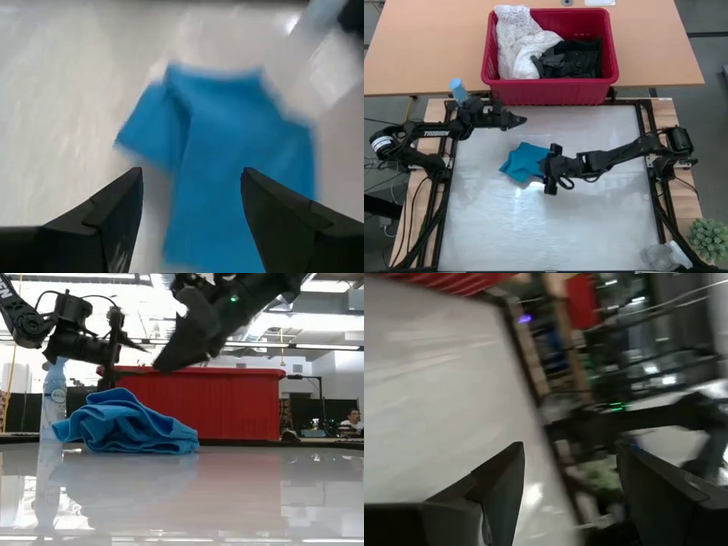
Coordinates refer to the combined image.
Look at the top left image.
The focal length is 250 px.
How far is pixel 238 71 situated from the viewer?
342mm

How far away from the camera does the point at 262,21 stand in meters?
0.42

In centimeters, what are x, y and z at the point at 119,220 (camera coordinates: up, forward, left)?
(-2.6, 7.4, 1.9)

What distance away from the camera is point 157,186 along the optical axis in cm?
23.1

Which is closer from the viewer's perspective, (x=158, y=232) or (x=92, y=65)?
(x=158, y=232)

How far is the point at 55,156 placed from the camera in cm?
22.8

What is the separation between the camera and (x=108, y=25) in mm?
343

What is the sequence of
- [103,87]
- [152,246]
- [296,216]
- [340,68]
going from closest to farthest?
1. [296,216]
2. [152,246]
3. [103,87]
4. [340,68]

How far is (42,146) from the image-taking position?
230 mm

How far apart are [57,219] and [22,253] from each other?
0.095ft

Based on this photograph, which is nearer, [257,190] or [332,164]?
[257,190]

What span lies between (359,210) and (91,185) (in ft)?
0.89

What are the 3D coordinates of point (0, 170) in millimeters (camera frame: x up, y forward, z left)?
(-30, 210, 163)

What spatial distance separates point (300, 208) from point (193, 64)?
11.30 inches

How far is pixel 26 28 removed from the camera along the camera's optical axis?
0.31 metres

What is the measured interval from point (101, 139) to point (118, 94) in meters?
0.06

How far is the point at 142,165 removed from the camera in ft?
0.79
